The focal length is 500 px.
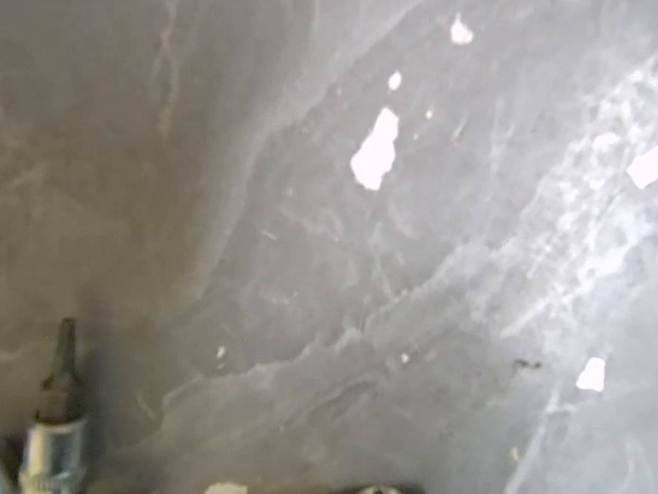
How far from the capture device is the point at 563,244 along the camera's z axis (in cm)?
8.3

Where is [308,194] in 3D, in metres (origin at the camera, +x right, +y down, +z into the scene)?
(-0.003, -0.009, 0.087)

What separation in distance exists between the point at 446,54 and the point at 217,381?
6.8 cm

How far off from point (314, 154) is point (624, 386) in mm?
69

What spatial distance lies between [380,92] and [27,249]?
6.9 centimetres

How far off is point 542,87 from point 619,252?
0.099 ft

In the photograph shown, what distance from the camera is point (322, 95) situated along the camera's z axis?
83 millimetres

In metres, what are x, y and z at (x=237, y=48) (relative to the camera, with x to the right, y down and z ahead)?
(-0.015, -0.031, 0.083)

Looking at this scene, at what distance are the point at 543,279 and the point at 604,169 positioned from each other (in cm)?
2.0

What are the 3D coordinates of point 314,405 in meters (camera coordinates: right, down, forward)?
(-0.002, 0.028, 0.094)

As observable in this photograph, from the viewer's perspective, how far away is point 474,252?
85 mm

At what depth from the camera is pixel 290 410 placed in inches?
3.74

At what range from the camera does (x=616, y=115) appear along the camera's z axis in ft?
0.257

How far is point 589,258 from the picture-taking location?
0.273ft

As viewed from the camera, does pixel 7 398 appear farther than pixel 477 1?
Yes

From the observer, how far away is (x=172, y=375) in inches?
3.79

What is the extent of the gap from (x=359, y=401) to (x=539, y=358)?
0.111ft

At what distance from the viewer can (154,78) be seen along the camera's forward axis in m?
0.086

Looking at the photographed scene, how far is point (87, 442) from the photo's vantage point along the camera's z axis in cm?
9.6
